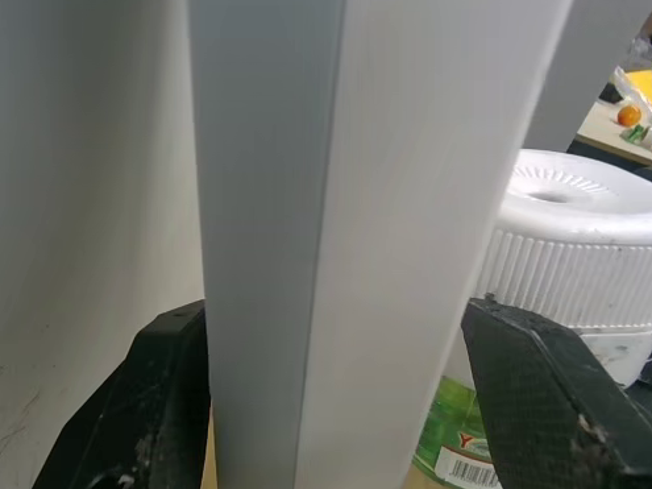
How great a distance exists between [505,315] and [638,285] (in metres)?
0.032

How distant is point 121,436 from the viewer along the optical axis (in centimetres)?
5.9

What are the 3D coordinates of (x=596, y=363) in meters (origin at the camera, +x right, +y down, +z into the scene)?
(0.036, 0.016, 0.071)

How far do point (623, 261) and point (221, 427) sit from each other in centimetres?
7.6

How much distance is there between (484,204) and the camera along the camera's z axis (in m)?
0.058

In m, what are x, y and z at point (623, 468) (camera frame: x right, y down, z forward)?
(0.031, 0.024, 0.056)

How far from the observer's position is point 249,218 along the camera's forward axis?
0.055m

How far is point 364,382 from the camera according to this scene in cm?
6.5

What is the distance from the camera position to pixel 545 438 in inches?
2.67

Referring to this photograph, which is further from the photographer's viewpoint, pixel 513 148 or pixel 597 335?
pixel 597 335

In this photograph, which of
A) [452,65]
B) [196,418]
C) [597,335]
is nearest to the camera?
[452,65]

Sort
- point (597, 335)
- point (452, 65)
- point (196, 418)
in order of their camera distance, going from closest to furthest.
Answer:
1. point (452, 65)
2. point (196, 418)
3. point (597, 335)

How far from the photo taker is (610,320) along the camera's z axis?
0.102m

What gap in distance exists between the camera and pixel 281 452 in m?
0.070

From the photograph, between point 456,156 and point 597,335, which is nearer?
point 456,156

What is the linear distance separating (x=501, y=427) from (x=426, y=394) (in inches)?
0.77

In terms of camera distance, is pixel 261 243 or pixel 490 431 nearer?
pixel 261 243

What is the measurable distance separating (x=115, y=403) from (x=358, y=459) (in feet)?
0.114

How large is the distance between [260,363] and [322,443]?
0.016m

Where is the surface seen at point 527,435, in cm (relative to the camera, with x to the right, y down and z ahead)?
(2.7, 2.6, 7.3)

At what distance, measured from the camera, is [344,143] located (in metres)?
0.051

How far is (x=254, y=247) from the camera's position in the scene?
56mm
